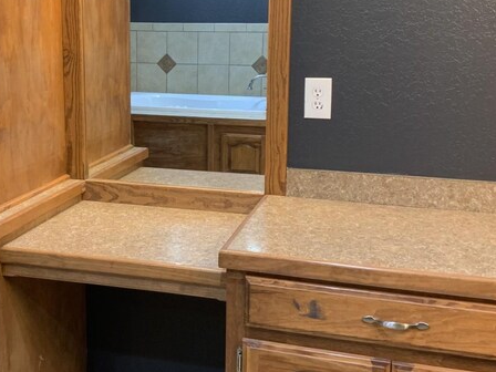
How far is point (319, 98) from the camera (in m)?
1.999
